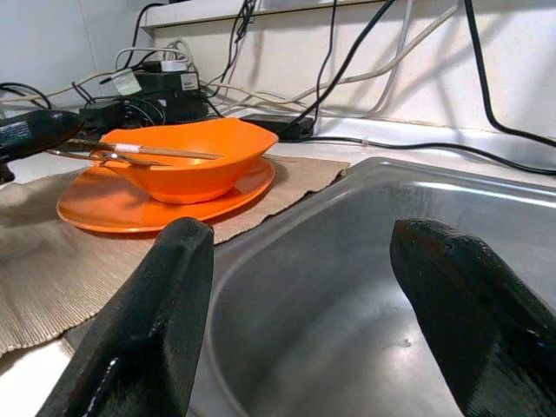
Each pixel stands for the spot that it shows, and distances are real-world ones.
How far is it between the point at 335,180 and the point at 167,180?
0.192m

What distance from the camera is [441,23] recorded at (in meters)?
0.386

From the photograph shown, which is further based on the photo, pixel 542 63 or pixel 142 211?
pixel 542 63

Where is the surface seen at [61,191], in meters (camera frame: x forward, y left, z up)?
(0.405, 0.255, 0.019)

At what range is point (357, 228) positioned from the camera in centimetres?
40.2

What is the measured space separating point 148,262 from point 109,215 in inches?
11.90

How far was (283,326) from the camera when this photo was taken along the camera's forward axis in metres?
0.338

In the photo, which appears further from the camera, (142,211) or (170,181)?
(142,211)

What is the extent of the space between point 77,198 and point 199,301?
346 mm

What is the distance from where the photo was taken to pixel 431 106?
477 millimetres

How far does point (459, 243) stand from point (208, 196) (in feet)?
0.961

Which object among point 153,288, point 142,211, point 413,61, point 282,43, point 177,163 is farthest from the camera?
point 282,43

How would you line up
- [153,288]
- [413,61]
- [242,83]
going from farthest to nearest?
[242,83], [413,61], [153,288]

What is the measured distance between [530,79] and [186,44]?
0.654 meters

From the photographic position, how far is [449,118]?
0.467m

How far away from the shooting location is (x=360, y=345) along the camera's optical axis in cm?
39.5

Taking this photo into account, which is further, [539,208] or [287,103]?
[287,103]

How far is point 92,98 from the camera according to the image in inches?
30.05

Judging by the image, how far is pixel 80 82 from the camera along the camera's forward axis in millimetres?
735

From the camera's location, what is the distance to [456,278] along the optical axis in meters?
0.070

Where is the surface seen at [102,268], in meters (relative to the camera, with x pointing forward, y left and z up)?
(0.255, 0.129, -0.045)

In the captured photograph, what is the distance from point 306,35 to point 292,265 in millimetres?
404

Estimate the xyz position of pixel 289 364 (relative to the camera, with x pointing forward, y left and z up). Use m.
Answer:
(0.346, -0.012, -0.157)
